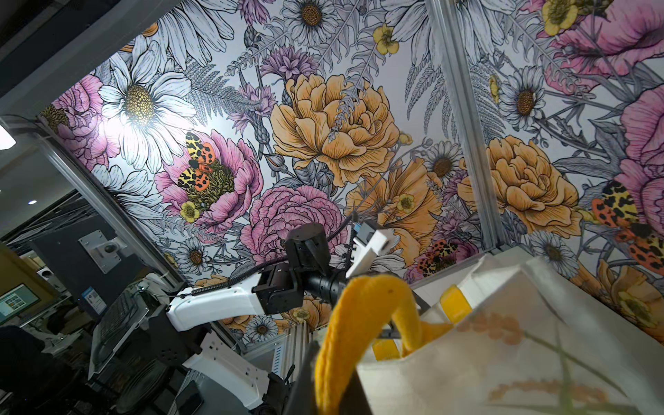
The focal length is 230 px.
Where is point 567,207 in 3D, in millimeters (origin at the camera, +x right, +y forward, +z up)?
(488, 468, 18)

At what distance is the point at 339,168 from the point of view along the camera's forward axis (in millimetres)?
656

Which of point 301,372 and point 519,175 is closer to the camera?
point 301,372

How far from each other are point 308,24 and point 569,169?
0.60m

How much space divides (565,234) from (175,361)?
83.7cm

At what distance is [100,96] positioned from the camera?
55.1 centimetres

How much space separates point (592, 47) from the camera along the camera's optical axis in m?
0.33

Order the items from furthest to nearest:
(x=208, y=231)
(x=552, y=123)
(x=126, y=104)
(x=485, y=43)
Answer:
(x=208, y=231)
(x=126, y=104)
(x=485, y=43)
(x=552, y=123)

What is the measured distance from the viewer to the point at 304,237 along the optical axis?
0.39 m

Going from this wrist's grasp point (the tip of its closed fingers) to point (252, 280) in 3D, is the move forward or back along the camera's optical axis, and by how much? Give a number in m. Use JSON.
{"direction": "forward", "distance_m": 0.329}

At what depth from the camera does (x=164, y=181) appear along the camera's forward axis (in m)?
0.64

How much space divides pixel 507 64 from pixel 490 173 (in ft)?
0.90

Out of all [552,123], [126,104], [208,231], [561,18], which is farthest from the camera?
[208,231]

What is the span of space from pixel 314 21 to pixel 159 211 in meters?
0.62

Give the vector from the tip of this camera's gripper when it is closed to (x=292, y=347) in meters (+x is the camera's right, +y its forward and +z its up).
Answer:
(-0.113, 0.686, -0.358)

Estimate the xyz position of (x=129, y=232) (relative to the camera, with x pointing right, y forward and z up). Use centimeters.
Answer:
(-56.0, 66.2, -4.3)

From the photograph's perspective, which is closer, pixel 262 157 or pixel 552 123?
pixel 552 123

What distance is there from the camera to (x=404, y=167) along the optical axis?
2.187 feet

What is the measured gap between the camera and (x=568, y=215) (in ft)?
1.56

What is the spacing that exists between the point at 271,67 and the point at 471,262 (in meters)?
0.77

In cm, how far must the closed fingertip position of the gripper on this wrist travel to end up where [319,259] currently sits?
30.5

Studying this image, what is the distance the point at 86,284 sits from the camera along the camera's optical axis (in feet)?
1.97

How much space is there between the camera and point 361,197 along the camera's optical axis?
692mm

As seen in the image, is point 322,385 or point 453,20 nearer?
point 322,385

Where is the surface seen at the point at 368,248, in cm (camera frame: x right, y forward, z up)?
(6.4, 35.4, -4.6)

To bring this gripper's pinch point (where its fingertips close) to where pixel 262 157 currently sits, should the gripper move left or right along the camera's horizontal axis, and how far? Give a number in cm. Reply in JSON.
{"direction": "left", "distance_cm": 17.3}

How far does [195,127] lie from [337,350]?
666 millimetres
